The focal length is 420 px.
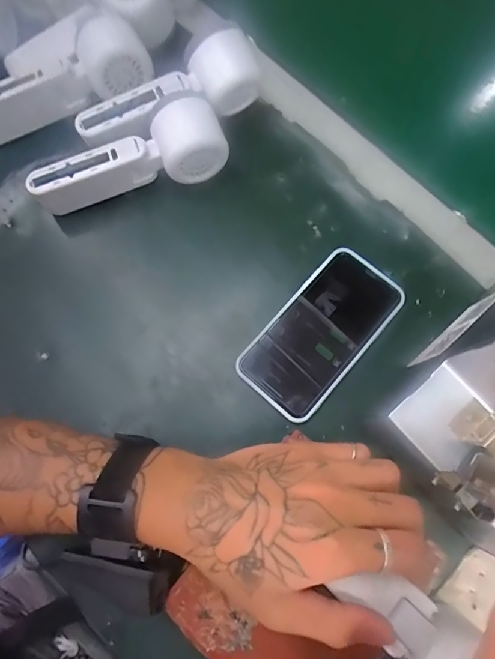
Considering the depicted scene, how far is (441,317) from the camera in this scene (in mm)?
356

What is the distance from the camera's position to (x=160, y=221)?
0.373 m

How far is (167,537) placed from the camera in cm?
24.1

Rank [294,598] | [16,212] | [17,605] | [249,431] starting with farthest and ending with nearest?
1. [17,605]
2. [16,212]
3. [249,431]
4. [294,598]

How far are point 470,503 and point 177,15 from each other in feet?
1.574

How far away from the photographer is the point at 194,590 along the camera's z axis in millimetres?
269

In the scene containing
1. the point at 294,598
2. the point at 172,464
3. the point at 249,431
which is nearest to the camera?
the point at 294,598

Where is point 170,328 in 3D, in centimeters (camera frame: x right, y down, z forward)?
(-6.5, -0.1, 35.6)

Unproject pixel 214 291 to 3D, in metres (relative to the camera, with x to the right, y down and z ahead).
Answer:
(-0.028, -0.032, 0.358)

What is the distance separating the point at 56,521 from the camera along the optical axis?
0.250 metres

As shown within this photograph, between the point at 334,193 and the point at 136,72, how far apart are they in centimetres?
20.6

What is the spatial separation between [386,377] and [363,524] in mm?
145

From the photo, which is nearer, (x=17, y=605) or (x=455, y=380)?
(x=455, y=380)

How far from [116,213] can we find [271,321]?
17.6 cm

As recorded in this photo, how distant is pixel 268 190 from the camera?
0.378m

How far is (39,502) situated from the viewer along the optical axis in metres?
0.250

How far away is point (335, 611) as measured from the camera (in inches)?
9.03

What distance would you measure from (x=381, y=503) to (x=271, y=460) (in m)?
0.068

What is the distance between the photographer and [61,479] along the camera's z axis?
252mm

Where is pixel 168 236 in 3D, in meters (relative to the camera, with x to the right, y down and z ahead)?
(-0.070, -0.083, 0.369)

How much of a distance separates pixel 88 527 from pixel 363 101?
1.730 ft

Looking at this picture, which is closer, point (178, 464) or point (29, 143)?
point (178, 464)

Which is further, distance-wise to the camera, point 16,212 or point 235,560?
point 16,212
